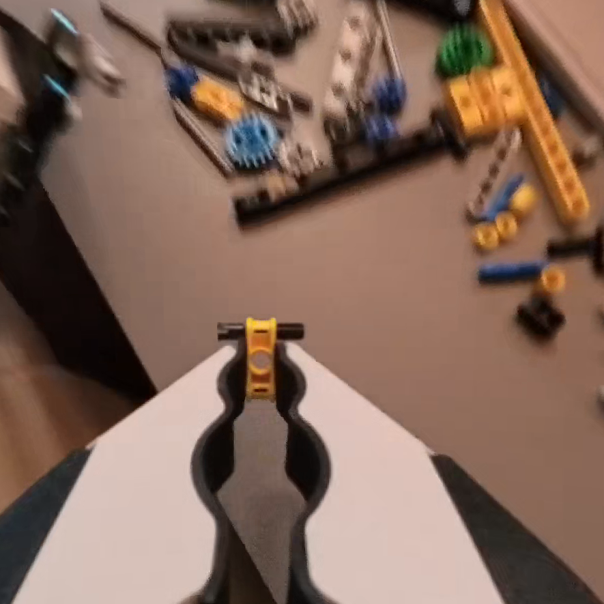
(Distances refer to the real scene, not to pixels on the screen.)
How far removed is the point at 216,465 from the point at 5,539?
3.8 centimetres

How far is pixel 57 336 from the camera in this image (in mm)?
248

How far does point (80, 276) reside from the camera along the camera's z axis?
24.3 centimetres

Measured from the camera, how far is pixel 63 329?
0.805 feet

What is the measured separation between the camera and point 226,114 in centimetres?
23.1

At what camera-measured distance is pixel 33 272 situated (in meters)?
0.251

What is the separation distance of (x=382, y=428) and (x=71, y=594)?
5.9 cm

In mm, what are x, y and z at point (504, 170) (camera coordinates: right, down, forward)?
(75, -46, 226)

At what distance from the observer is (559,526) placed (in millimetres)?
178

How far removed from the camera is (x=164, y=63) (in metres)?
0.246

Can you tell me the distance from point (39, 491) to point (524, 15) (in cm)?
25.0

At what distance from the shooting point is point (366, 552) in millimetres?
72

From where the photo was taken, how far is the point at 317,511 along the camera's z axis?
0.258ft

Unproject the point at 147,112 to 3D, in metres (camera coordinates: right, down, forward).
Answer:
(-0.066, -0.075, 0.241)

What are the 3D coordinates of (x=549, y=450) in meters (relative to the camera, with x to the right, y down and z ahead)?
(0.084, 0.053, 0.188)
